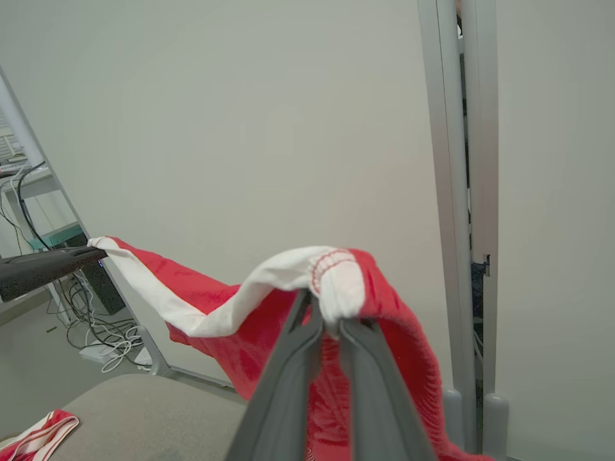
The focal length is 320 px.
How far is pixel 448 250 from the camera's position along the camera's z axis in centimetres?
40.6

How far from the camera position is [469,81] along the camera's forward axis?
317mm

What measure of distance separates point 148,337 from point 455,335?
2.706 feet

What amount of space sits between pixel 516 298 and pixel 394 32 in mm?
347

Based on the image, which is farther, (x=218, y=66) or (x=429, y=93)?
(x=218, y=66)

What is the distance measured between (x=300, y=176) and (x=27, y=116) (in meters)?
0.76

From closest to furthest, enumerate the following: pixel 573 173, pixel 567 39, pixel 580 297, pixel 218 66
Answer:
pixel 567 39 < pixel 573 173 < pixel 580 297 < pixel 218 66

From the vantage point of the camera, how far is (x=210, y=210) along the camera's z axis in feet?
1.94

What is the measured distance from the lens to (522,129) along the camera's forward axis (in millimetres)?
310

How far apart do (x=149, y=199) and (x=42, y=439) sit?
1.412ft

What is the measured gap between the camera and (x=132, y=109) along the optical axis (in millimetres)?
590

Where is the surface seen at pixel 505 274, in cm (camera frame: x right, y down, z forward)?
(24.6, 5.6, 37.9)

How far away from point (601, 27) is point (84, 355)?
166.7cm

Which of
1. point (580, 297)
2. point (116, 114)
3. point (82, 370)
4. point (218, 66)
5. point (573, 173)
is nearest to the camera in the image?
point (573, 173)

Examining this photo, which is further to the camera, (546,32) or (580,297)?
(580,297)

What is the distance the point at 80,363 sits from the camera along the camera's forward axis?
4.058 ft

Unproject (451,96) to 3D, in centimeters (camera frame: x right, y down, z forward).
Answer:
(15.8, -14.7, 33.4)

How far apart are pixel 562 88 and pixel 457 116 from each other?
9.8cm

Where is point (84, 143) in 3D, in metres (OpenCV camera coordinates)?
(-0.481, -0.189, 0.700)

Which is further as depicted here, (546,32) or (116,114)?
(116,114)

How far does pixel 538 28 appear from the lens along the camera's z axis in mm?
271

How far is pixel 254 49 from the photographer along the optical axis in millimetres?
422

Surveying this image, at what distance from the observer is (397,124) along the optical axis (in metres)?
0.37
